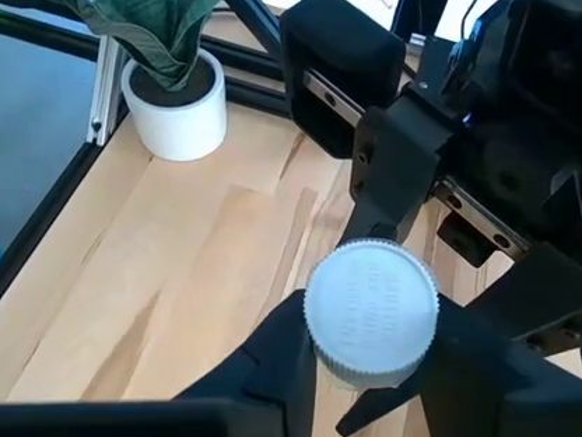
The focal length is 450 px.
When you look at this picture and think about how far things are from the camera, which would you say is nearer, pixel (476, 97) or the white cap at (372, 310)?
The white cap at (372, 310)
